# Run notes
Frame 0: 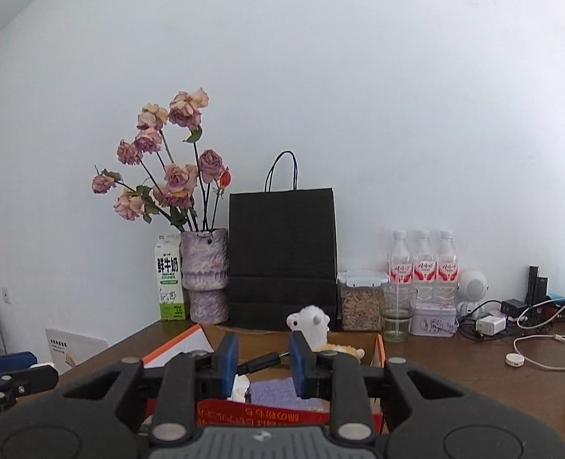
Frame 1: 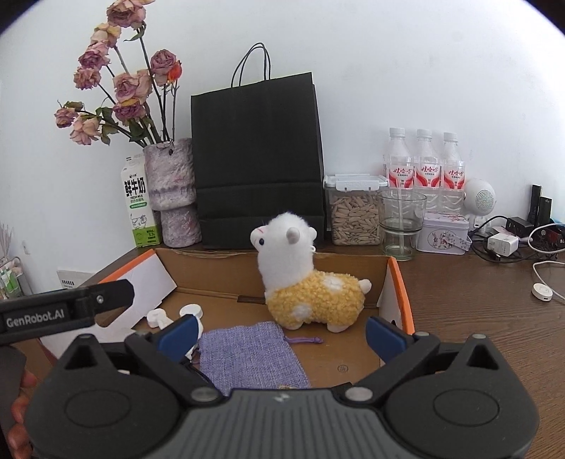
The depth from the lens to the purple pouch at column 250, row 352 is 24.0cm.
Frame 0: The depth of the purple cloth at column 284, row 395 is 41.0cm.
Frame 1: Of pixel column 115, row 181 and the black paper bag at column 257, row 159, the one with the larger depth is pixel column 115, row 181.
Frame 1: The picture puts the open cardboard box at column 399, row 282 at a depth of 21.8cm.
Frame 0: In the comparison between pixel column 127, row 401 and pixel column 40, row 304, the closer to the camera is pixel column 127, row 401.
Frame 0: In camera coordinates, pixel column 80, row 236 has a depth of 99.5cm.
